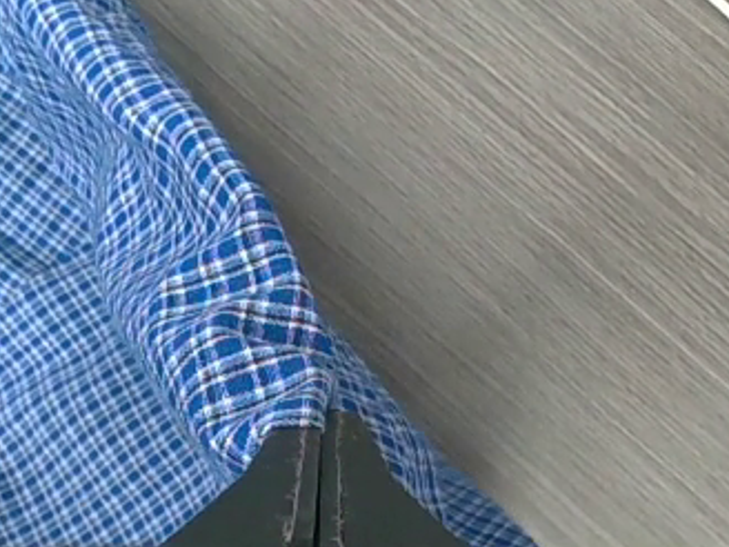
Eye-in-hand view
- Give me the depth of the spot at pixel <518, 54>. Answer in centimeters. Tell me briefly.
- The distance from the camera to the spot at pixel <518, 54> is 33.6cm.
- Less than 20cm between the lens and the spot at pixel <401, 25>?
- no
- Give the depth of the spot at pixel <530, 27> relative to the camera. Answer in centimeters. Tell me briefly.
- The distance between the lens and the spot at pixel <530, 27> is 33.7cm.
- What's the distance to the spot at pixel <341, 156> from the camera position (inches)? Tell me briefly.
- The camera is separated from the spot at pixel <341, 156> by 13.0in.
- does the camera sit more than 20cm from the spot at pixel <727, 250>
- yes
